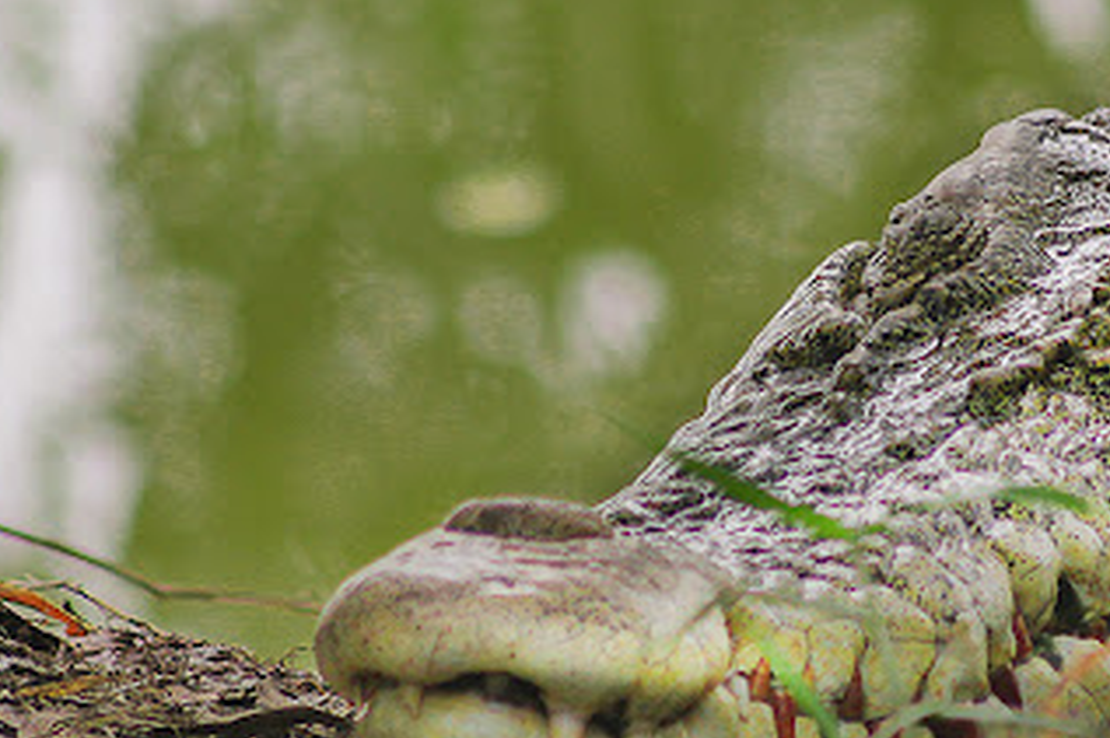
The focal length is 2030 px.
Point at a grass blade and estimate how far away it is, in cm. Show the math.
Position in the image: (765, 498)
Edge pixels: (670, 456), (863, 536)
Size in the image = √((863 − 670)² + (536 − 456)²) = 209 px
True size ≈ 5.0 cm
Distance = focal length × true size ÷ size in the image = 2030 × 5.0 ÷ 209 = 48.6 cm
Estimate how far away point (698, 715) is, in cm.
58.8
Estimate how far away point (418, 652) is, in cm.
56.9
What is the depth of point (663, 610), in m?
0.581
